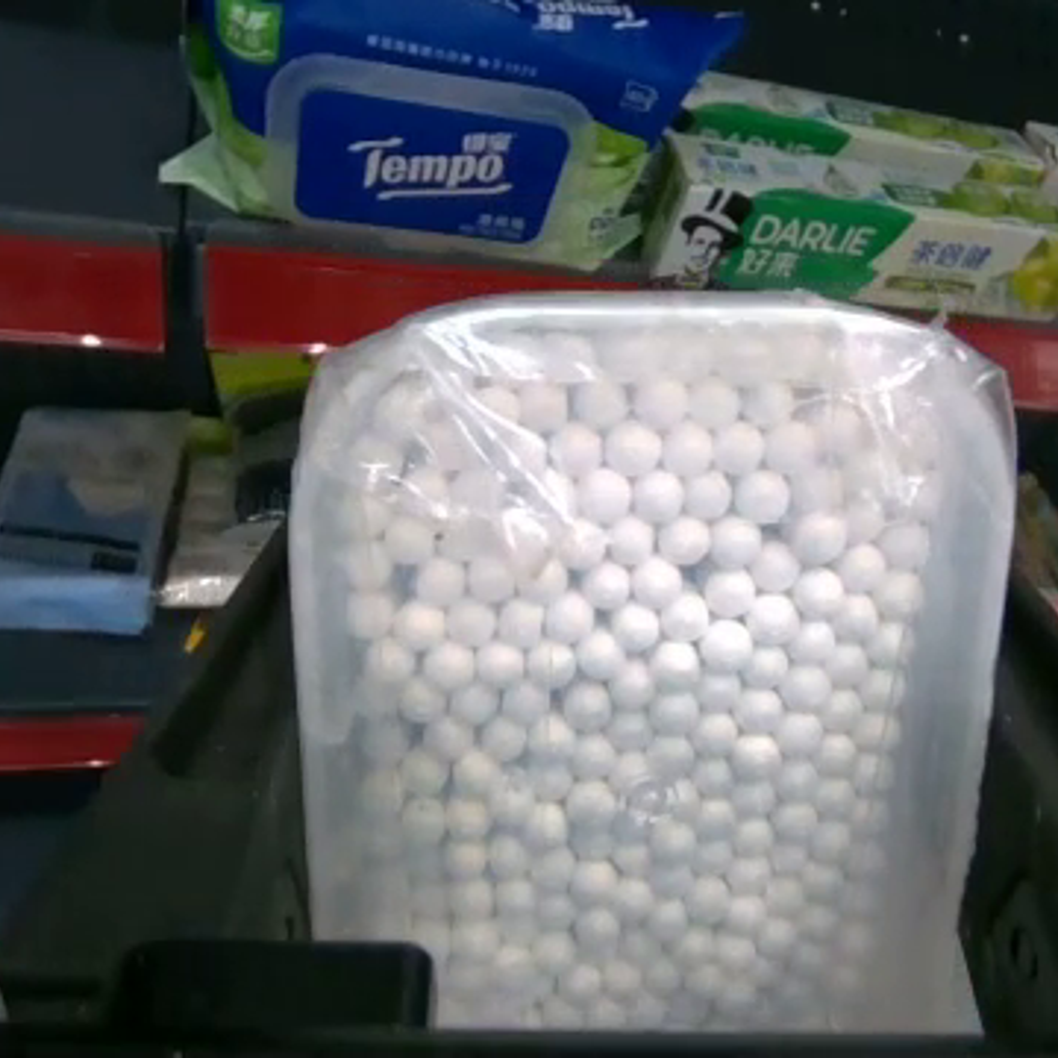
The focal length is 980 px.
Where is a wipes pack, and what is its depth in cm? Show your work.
Position in the image: (448, 121)
Edge pixels: (204, 108), (656, 138)
Apparent size = √((656 - 204)² + (138 - 108)²) = 453 px
Physical size ≈ 16.6 cm
Depth = focal length × physical size / apparent size = 980 × 16.6 / 453 = 35.9 cm
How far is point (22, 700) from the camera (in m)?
0.68
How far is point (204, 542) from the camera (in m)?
0.73
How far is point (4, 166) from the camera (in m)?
0.38
